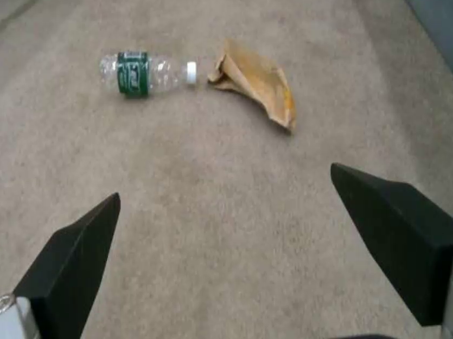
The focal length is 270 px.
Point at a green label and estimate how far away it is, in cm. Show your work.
Position in the image: (132, 63)
Opposite edges: (117, 74), (147, 74)
Span in the image = 147 − 117 = 30 px
Real span ≈ 5.1 cm
Depth = focal length × real span ÷ span in the image = 270 × 5.1 ÷ 30 = 45.9 cm
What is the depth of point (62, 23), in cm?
71.2
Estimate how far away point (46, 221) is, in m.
0.36
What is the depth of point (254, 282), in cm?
30.0
